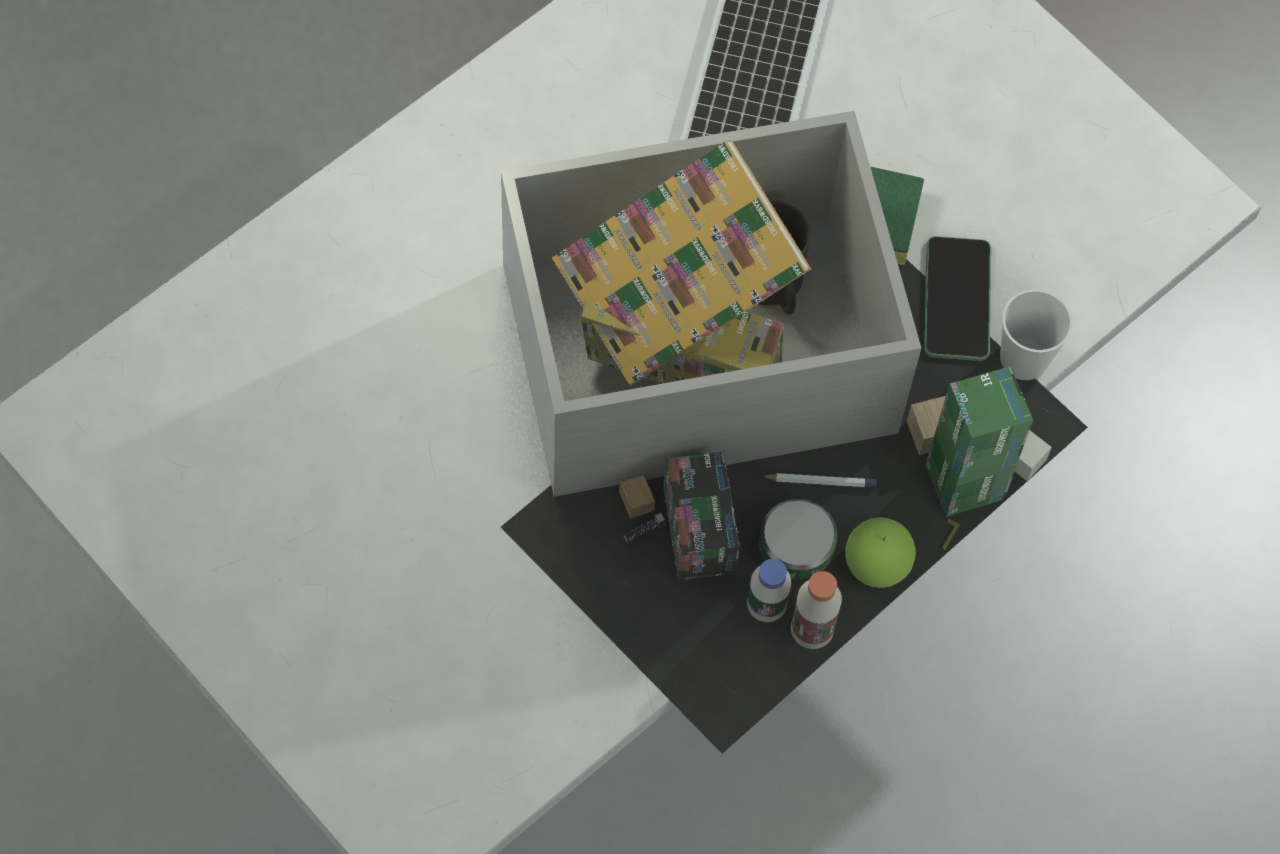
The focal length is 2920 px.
Q1. Estimate the distance between the camera and the box located at (701, 515). (Unit: meters) Number only.
A1. 3.19

Q2. For this image, determine the depth of the spot at (610, 200). (Unit: meters) Number only.
A2. 3.29

Q3. Distance of the pencil located at (822, 480) from the lens, in meters? Number only.
A3. 3.28

Q4. Tell me how far into the scene the bottle located at (769, 591) sits, measured from the camera. (Unit: meters) Number only.
A4. 3.15

Q5. Along the viewing direction, how far away is the block located at (637, 496), in meters? Number only.
A5. 3.25

Q6. Depth reading at the spot at (54, 394), in meters? Number only.
A6. 3.31

Q7. Give me the depth of the spot at (732, 378). (Unit: meters) Number only.
A7. 3.10

